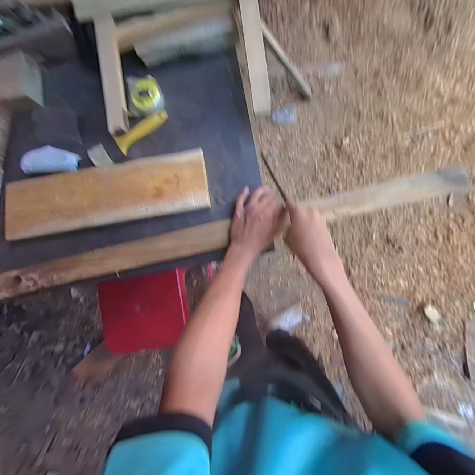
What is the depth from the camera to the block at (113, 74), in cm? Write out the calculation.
Edge pixels: (103, 15), (119, 132)
Actual size across the line of sight ≈ 21.8 cm
Size in pixels = √((119 - 103)² + (132 - 15)²) = 118 px
Focal length ≈ 220 px
Distance = focal length × actual size / size in pixels = 220 × 21.8 / 118 = 40.6 cm
